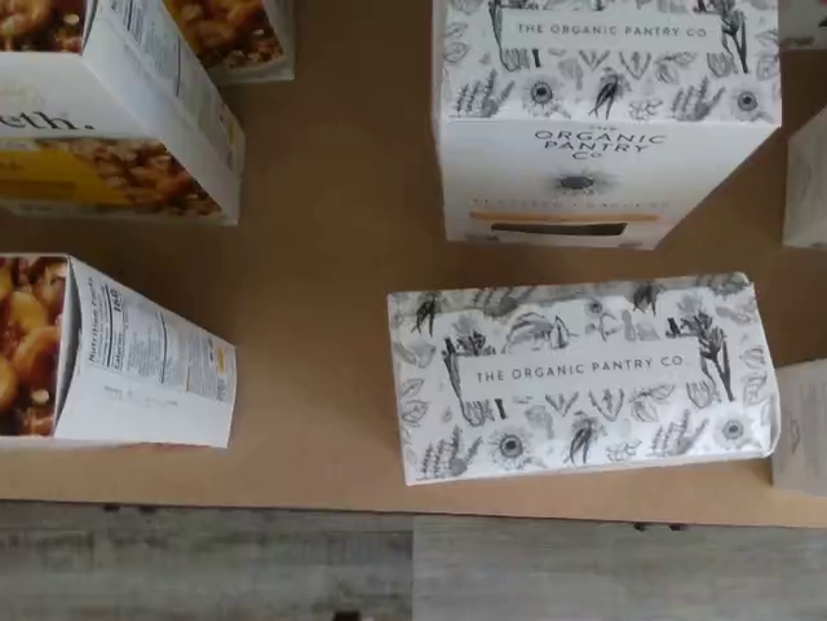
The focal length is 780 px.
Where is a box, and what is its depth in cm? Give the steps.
Pixel: (592, 117)
Edge pixels: (437, 124), (778, 124)
Size in the image = 778 − 437 = 341 px
Physical size ≈ 11.8 cm
Depth = focal length × physical size ÷ size in the image = 780 × 11.8 ÷ 341 = 27.0 cm
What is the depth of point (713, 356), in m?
0.248
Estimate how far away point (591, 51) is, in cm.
27.3
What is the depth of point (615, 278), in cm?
44.8
